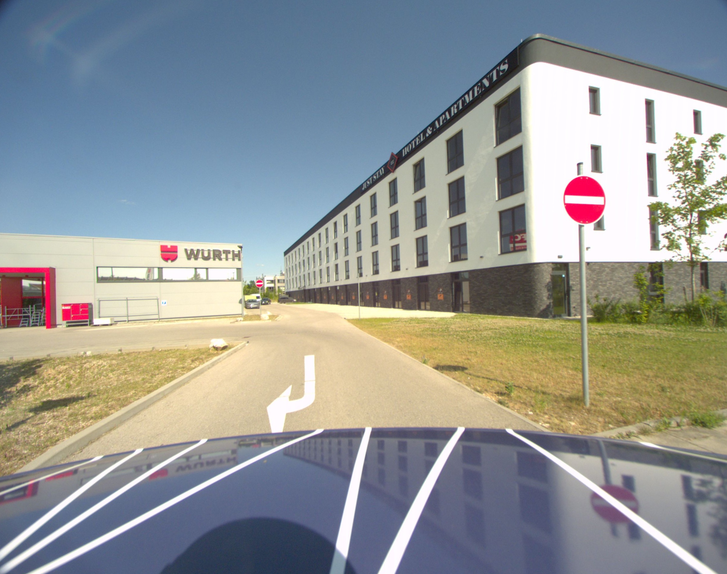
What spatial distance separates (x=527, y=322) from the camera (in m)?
12.7

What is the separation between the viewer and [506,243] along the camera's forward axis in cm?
1590

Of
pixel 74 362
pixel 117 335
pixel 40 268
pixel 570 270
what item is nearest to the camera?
pixel 74 362

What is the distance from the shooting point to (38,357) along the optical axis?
34.8 feet

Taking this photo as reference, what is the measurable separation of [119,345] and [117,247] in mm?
13472

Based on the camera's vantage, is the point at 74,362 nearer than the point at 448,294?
Yes

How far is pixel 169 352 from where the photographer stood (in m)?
10.1

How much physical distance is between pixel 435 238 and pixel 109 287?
25385mm

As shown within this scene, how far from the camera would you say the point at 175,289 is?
23.3 metres

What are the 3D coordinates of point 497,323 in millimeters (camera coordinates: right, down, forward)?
(6262, 1707, 12590)

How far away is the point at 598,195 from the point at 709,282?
23.7 metres

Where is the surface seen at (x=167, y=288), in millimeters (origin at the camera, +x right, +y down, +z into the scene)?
(-16192, 164, 23108)

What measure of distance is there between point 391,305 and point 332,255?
19062 mm

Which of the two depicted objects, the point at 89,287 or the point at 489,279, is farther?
the point at 89,287

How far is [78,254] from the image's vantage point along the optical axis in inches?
824

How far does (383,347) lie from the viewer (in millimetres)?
8755

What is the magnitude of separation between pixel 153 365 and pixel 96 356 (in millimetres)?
4138

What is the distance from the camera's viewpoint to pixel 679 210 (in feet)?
33.0

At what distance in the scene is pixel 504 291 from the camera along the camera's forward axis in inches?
614

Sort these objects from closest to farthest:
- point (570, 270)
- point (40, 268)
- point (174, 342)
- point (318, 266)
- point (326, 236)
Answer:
point (174, 342) → point (570, 270) → point (40, 268) → point (326, 236) → point (318, 266)

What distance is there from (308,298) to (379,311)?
116ft

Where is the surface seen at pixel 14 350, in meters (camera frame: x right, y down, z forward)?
(-15.31, 2.81, 12.36)

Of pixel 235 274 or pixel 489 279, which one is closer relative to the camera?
pixel 489 279
